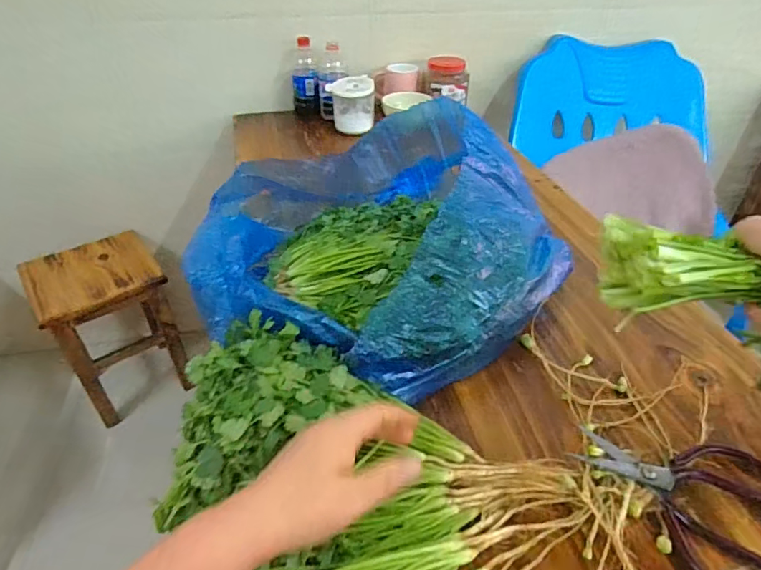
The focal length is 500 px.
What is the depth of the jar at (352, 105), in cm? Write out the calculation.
Edges: (349, 76), (349, 135)
True span ≈ 13.2 cm
Apparent span = 135 - 76 = 59 px
Depth = focal length · true span / apparent span = 500 · 13.2 / 59 = 111.9 cm
